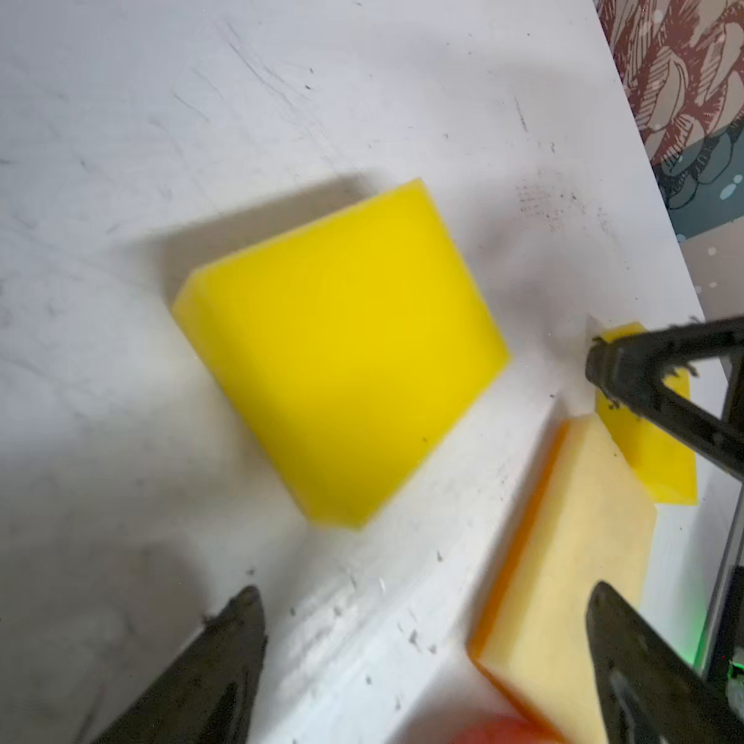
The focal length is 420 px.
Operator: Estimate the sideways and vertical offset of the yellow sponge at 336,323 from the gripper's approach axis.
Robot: Left by 22 mm, up by 46 mm
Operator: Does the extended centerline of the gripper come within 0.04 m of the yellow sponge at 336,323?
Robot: No
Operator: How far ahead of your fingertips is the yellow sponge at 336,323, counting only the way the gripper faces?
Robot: Approximately 45 mm
